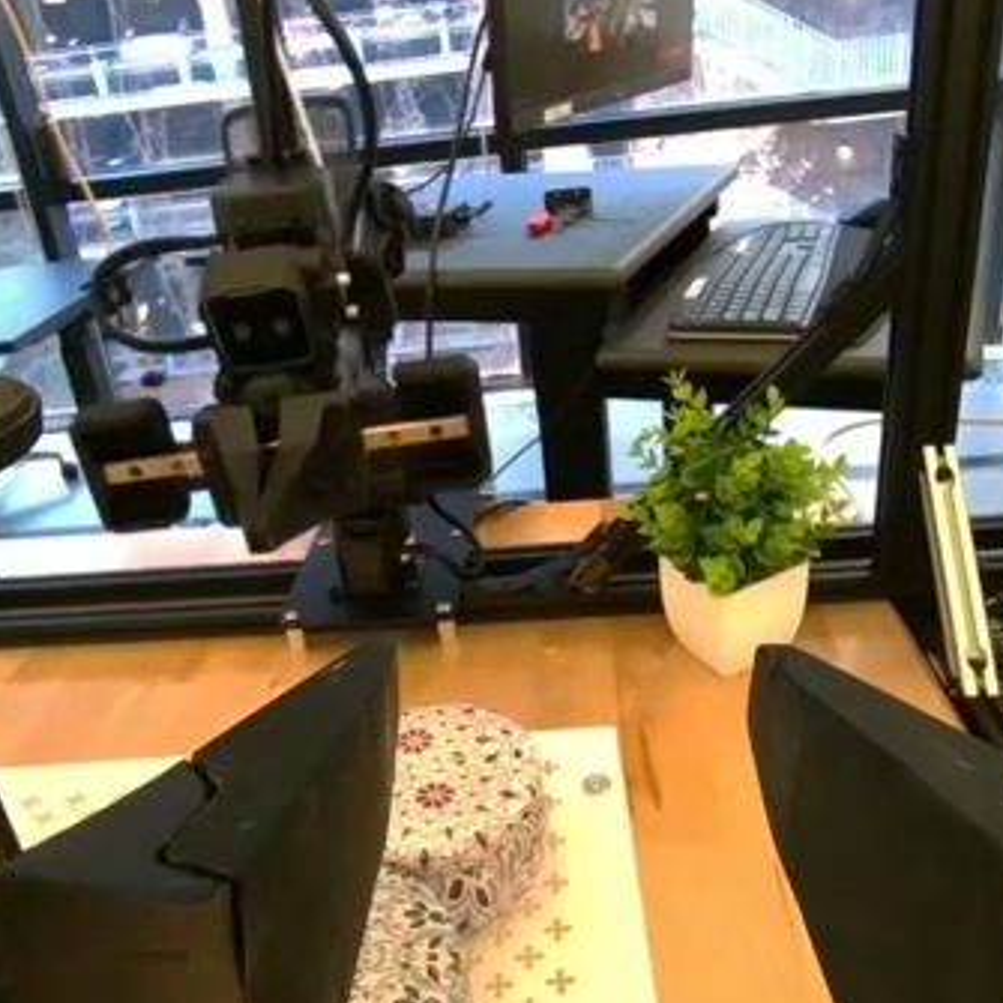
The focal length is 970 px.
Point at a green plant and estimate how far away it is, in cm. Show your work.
Pixel: (735, 510)
Edges: (647, 428), (818, 538)
Span in pixels = √((818 − 647)² + (538 − 428)²) = 203 px
Physical span ≈ 12.0 cm
Distance = focal length × physical span ÷ span in pixels = 970 × 12.0 ÷ 203 = 57.3 cm
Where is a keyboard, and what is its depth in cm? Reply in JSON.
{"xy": [755, 291], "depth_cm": 103.0}
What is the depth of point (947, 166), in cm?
52.7
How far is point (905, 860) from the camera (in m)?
0.074
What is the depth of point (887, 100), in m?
3.132
